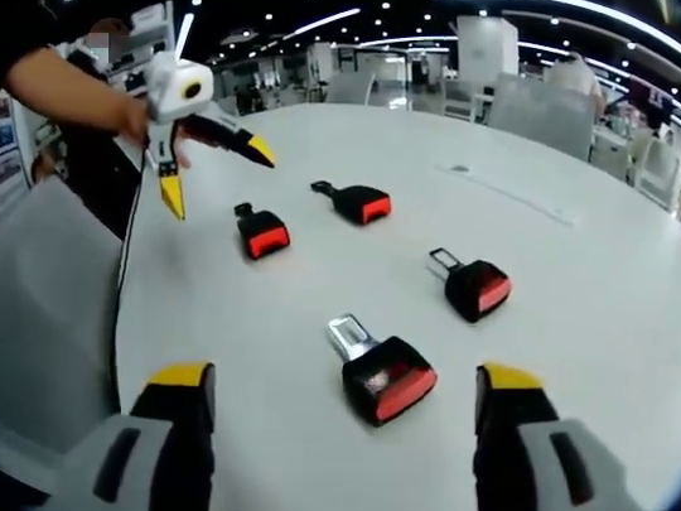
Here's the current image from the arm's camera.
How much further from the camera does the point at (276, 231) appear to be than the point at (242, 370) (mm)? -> 102
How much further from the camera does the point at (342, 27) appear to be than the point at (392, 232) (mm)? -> 4350
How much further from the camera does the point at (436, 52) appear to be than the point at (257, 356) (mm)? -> 4127
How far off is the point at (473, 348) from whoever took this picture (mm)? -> 181
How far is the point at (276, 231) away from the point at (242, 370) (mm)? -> 153
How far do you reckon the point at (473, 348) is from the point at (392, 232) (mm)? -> 167
